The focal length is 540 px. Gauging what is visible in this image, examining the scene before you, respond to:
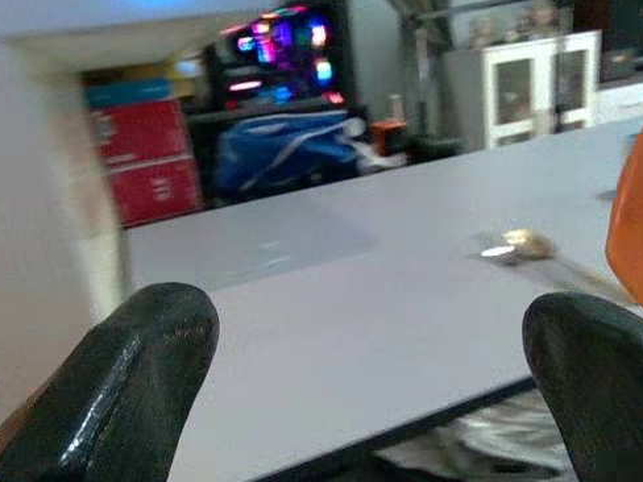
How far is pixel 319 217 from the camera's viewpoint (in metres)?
0.843

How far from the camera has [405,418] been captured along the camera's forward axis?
1.165 ft

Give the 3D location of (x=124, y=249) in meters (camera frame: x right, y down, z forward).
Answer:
(-0.303, 0.014, 0.827)

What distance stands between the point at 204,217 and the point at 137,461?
86.7 centimetres

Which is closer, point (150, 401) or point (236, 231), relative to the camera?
point (150, 401)

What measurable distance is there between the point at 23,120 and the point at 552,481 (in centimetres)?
92.9

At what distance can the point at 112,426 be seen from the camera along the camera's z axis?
0.063 meters

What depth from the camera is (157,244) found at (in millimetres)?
827

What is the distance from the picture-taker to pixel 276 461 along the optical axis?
1.086 feet

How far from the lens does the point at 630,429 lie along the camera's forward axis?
0.071 meters

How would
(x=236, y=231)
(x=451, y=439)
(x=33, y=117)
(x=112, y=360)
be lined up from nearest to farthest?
1. (x=112, y=360)
2. (x=33, y=117)
3. (x=236, y=231)
4. (x=451, y=439)

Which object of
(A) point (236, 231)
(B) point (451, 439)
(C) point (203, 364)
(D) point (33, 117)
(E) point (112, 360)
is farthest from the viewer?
(B) point (451, 439)

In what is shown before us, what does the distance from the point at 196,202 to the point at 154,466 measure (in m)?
0.966

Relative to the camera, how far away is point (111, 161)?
0.953 metres

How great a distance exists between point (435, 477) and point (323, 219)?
53.0 cm

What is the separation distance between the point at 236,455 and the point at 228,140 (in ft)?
2.770

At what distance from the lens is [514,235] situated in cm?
59.7

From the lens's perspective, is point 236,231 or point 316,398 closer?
point 316,398

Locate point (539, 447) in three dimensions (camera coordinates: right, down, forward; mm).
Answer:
(386, 365, 927)

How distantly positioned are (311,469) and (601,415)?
0.279 metres

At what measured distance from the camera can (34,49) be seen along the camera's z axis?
42.6 cm

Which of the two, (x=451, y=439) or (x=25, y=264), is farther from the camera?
(x=451, y=439)

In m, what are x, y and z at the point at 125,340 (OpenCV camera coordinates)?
(-0.027, 0.014, 0.073)
